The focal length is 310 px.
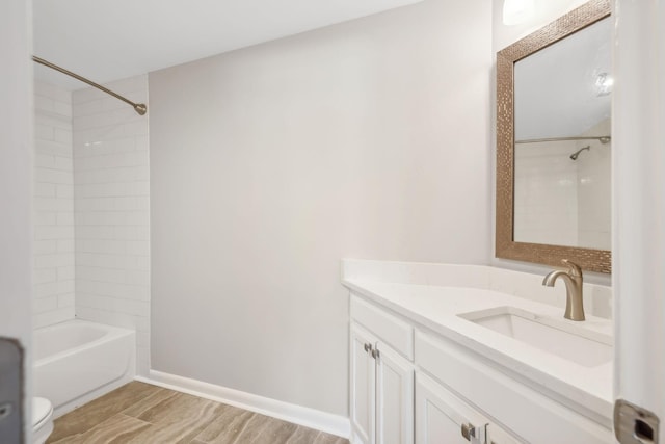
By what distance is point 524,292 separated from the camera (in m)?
1.33

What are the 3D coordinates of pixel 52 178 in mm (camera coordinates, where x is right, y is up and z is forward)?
(-2272, 354, 2475)

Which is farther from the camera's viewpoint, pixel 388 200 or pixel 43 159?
pixel 43 159

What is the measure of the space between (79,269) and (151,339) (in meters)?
0.98

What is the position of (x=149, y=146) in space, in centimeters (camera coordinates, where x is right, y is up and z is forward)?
(-136, 56, 227)

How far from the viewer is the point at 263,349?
1.92 metres

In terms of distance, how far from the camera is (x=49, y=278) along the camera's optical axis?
2453 millimetres

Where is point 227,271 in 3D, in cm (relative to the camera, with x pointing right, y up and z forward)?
(-70, -33, 202)

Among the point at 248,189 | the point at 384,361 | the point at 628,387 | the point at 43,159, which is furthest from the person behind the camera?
the point at 43,159

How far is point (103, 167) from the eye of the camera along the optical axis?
2449mm

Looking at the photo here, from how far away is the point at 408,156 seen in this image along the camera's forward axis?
64.1 inches

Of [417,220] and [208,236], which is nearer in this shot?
[417,220]

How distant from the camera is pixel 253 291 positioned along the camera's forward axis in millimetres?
1947

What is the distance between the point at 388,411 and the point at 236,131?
1.77m

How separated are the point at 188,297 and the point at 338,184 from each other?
133 cm

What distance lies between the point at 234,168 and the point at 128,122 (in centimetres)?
108

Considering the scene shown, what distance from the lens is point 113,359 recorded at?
220 centimetres

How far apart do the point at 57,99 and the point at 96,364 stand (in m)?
2.13

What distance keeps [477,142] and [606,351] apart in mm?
976

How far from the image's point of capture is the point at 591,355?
976mm

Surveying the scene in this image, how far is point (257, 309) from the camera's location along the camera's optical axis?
76.3 inches

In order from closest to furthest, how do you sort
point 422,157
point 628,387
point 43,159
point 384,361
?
point 628,387 < point 384,361 < point 422,157 < point 43,159
